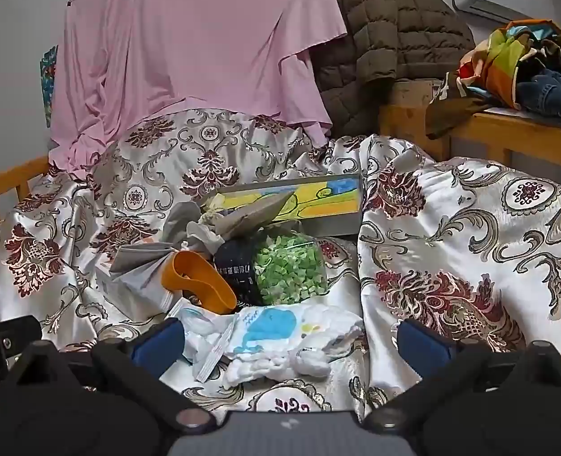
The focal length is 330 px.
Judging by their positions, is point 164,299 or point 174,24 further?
point 174,24

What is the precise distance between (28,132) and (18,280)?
1.249 metres

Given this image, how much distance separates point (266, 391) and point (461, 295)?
0.737 ft

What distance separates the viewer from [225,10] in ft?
3.662

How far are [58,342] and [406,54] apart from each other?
1044 mm

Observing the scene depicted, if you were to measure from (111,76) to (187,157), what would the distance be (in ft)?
2.177

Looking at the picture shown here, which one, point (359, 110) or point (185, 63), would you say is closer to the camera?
point (359, 110)

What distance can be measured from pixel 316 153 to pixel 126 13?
1.022 metres

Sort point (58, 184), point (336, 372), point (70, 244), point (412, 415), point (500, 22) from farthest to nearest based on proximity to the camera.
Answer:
point (500, 22), point (58, 184), point (70, 244), point (336, 372), point (412, 415)

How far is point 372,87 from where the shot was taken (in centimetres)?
87.7

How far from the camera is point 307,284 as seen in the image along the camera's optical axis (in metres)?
0.398

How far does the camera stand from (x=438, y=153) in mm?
666

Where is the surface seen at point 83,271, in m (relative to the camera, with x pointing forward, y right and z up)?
(0.485, -0.331, -0.070)

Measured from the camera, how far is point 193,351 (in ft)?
0.943

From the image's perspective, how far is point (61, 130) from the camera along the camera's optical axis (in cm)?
112.1

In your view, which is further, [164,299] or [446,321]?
[164,299]

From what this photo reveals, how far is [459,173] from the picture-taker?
0.437 metres

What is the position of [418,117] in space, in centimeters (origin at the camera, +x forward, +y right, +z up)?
(71.8, 32.7, 26.7)

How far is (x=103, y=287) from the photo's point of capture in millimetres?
417

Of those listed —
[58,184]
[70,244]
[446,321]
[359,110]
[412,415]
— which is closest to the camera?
[412,415]

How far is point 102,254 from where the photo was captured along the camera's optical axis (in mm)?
539

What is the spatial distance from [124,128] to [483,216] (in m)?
1.241

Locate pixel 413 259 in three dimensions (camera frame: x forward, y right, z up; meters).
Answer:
(0.388, 0.164, -0.039)
